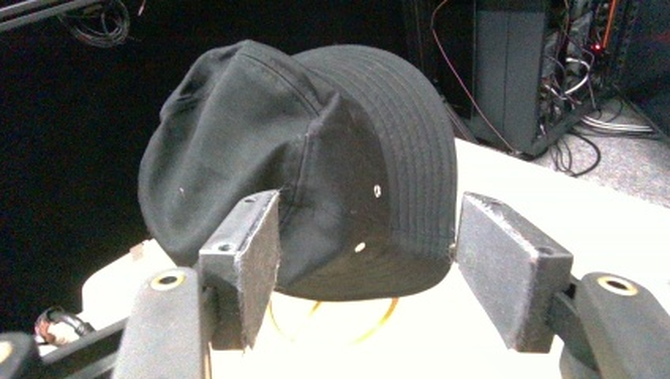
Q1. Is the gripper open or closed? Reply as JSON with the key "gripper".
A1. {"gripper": "open"}

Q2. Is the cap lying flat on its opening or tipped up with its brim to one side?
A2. The cap is tipped up with its brim to the right.

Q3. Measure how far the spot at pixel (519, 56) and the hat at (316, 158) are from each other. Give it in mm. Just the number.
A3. 1270

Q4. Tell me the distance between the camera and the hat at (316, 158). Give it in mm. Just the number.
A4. 216

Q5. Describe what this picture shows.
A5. A dark cap sits on a white surface in front of two gripper jaws, with some electronic equipment and cables in the background.

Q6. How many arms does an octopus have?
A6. An octopus has eight arms.

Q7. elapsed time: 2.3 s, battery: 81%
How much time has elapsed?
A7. 2.3 s

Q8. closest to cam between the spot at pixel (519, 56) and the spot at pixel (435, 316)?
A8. spot at pixel (435, 316)

